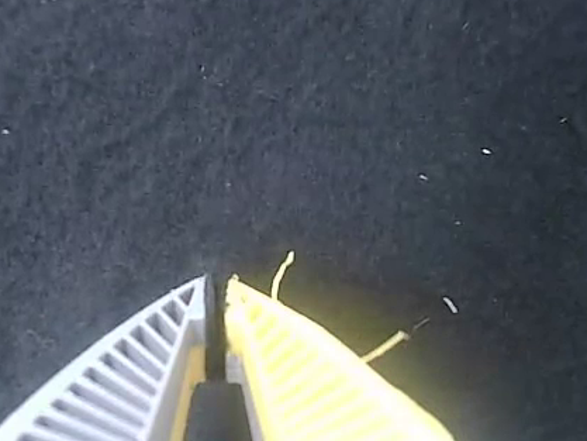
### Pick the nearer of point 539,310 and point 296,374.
point 296,374

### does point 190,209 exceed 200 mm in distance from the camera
no

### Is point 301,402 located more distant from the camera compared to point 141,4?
no

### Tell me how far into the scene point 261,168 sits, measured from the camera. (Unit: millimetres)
140 mm

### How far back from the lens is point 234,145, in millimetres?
141 mm

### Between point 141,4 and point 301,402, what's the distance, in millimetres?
96 mm

